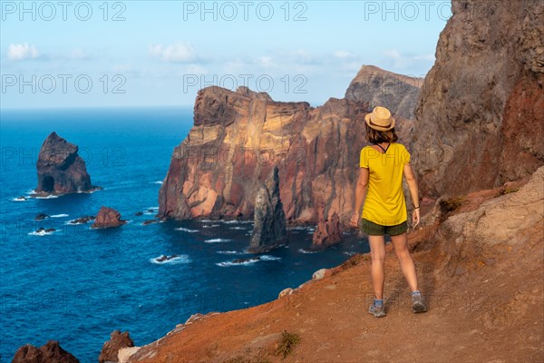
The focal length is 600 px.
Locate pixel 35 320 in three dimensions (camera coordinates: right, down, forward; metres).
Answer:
(-25.20, 14.85, 64.44)

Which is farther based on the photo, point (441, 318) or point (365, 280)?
point (365, 280)

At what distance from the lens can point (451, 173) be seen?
98.0ft

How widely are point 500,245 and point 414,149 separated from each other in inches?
798

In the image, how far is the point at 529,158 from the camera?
22.4m

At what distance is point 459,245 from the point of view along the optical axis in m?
13.7

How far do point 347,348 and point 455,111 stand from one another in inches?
829

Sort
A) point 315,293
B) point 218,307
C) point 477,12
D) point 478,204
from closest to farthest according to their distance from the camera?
point 315,293, point 478,204, point 477,12, point 218,307

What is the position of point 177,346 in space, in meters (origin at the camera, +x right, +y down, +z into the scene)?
(-2.54, 4.41, 16.19)

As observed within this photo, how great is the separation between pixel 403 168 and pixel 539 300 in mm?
3407

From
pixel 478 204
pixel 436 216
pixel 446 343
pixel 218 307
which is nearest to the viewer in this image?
pixel 446 343

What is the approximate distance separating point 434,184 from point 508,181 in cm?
785

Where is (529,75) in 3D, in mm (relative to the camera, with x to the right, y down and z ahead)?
(9894, -4066, 23250)

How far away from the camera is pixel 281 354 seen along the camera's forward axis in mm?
11828

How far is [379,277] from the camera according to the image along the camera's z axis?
12.1 metres

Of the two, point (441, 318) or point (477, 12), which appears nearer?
point (441, 318)

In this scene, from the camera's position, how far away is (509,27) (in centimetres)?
2650

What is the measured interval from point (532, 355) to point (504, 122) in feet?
54.9

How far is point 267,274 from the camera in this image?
259ft

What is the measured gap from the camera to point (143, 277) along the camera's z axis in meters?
79.4

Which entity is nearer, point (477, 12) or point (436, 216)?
point (436, 216)

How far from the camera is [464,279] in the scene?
13039 millimetres

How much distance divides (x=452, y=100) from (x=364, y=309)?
19.8 metres
